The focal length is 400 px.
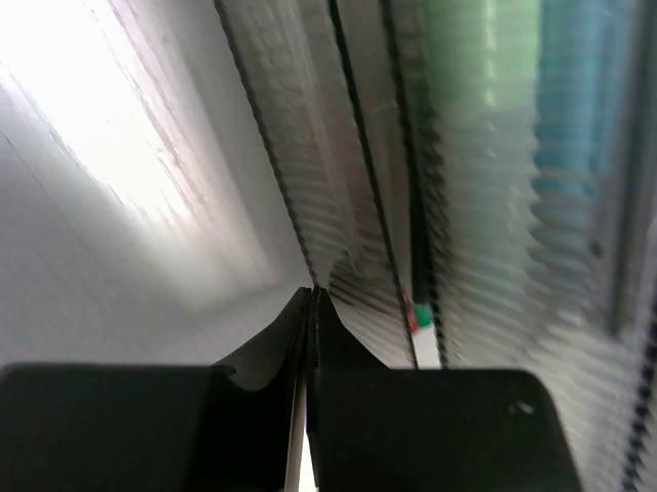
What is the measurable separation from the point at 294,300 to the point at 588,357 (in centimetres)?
8.0

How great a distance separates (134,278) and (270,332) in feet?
0.168

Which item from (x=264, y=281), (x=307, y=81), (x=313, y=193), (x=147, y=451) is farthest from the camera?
(x=264, y=281)

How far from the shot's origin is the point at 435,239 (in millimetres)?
95

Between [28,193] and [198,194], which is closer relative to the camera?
[28,193]

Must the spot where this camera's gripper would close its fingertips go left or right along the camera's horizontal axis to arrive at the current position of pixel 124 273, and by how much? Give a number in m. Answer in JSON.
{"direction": "left", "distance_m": 0.055}

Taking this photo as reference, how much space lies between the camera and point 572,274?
0.242 ft

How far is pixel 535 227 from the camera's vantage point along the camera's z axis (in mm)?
74

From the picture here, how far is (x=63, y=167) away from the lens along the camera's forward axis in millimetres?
104

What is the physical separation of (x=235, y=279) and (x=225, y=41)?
0.076 metres

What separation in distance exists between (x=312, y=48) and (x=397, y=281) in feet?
0.207

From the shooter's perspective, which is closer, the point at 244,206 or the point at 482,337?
the point at 482,337

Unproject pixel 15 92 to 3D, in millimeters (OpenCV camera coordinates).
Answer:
(-75, -38, 95)

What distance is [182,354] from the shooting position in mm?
139

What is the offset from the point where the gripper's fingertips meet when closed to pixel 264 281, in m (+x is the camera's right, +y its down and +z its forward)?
(-0.018, -0.006, 0.000)

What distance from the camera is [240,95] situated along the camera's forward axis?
0.124 meters

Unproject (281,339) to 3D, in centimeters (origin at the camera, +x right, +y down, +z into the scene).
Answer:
(-1.1, 2.1, 9.5)

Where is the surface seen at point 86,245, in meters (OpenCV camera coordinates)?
(-0.068, -0.002, 0.112)

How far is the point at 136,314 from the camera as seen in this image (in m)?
0.126

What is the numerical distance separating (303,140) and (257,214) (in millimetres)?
37

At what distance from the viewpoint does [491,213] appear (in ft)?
0.261

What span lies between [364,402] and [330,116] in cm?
8.2

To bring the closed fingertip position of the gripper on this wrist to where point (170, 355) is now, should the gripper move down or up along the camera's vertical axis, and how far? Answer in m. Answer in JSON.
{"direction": "down", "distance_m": 0.019}

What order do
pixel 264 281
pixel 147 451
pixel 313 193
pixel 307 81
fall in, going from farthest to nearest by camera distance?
pixel 264 281 > pixel 313 193 > pixel 307 81 > pixel 147 451

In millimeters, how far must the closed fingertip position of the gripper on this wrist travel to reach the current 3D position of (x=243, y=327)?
28

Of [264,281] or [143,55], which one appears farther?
[264,281]

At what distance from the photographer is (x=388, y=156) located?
0.306 feet
